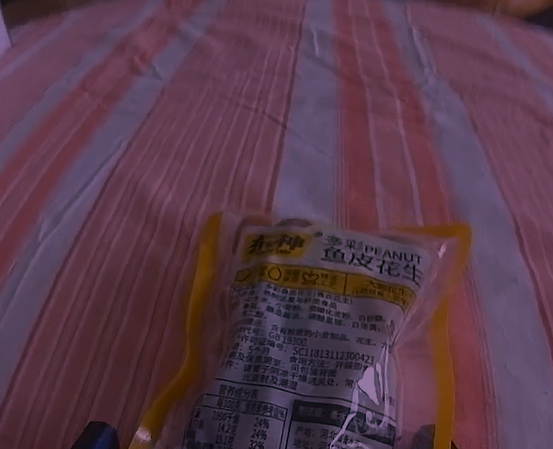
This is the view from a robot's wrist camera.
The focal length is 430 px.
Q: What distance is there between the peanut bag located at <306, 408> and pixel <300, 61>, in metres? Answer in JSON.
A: {"answer_m": 0.258}
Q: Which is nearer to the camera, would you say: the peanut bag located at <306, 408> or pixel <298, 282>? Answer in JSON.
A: {"answer": "peanut bag located at <306, 408>"}
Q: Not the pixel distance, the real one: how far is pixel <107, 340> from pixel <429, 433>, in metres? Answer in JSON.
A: {"answer_m": 0.108}
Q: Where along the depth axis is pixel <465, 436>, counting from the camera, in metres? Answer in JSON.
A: {"answer_m": 0.109}
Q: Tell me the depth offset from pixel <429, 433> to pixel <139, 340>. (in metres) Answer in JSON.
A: {"answer_m": 0.031}
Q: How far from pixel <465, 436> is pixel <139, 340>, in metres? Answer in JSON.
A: {"answer_m": 0.110}
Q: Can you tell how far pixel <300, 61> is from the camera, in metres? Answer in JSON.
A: {"answer_m": 0.296}
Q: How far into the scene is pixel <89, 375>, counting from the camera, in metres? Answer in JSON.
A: {"answer_m": 0.126}
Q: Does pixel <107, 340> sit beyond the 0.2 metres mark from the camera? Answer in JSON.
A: {"answer": false}
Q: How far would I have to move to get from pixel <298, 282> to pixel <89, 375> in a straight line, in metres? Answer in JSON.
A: {"answer_m": 0.076}
